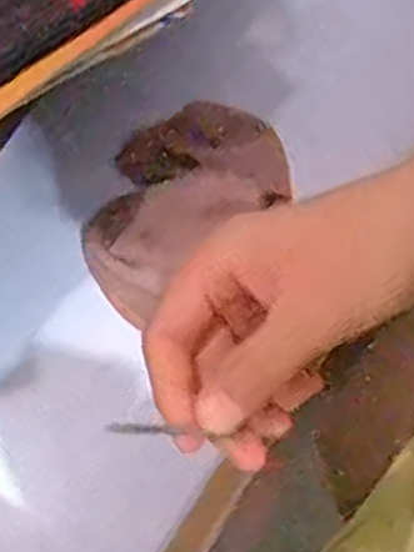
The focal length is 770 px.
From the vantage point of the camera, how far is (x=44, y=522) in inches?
18.22

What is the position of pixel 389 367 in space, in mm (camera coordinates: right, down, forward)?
(121, 63, 536)

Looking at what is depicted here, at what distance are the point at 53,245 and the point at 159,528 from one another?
0.195 m

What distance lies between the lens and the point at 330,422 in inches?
21.53

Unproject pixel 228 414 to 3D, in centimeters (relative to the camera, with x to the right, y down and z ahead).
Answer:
(0.7, 4.7, 26.2)

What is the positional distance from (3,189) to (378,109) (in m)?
0.265

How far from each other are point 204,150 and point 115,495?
22.9cm

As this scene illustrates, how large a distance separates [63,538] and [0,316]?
0.483 ft

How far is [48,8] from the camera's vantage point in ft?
1.290

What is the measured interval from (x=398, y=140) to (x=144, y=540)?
0.323 metres

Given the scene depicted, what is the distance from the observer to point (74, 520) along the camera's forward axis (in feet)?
1.529

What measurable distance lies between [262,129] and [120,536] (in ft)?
0.930

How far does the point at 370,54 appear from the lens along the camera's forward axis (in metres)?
0.577

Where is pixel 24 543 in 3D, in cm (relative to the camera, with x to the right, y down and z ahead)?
(-11.3, 16.6, 45.6)

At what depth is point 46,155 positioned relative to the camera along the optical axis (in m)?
0.510

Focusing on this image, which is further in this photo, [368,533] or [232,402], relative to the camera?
[368,533]

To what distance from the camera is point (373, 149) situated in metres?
0.579

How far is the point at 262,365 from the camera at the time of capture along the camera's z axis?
0.892ft

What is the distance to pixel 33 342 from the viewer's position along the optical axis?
0.491 meters
